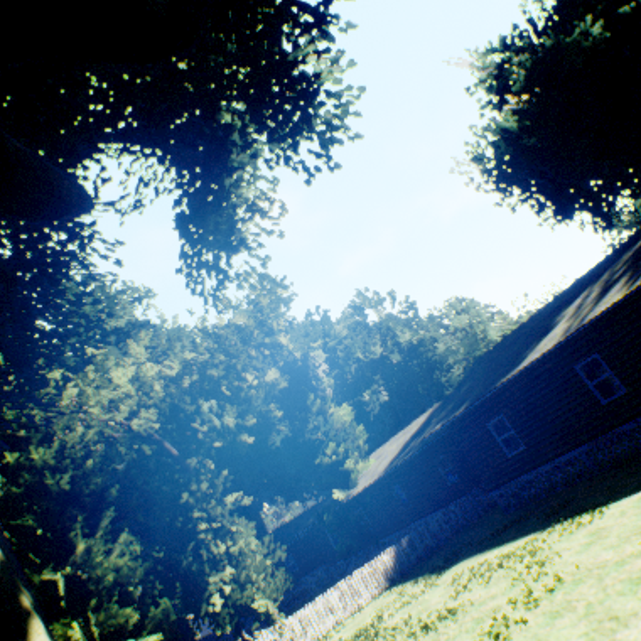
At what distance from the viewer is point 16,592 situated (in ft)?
16.3

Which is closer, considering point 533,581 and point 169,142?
point 533,581

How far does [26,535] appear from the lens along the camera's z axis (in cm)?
3011

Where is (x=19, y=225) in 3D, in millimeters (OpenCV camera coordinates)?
(-12085, -3868, 21815)

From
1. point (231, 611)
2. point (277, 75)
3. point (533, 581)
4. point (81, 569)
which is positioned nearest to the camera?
point (533, 581)

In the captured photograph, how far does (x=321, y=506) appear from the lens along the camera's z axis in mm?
44063

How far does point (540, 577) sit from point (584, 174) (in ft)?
71.9

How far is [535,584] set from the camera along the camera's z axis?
11.5 m

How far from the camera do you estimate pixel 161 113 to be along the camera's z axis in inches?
722

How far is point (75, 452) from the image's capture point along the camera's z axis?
105ft

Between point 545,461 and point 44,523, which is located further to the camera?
point 44,523

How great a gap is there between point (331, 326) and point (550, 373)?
94.2ft

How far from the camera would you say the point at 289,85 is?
18.9 m

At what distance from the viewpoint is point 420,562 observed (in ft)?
81.2

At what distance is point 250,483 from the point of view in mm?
41472

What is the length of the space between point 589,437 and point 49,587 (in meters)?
28.1

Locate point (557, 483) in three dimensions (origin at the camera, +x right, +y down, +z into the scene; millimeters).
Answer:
(10224, 6970, 23199)

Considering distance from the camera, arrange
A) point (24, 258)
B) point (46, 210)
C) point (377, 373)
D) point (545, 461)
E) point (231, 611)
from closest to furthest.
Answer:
point (46, 210)
point (231, 611)
point (24, 258)
point (545, 461)
point (377, 373)

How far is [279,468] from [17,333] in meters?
27.7

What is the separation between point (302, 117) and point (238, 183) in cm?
443

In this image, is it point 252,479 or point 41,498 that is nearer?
point 41,498

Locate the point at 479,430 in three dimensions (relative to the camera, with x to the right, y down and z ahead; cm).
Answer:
(693, 475, 2338)

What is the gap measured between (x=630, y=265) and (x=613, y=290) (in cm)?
153
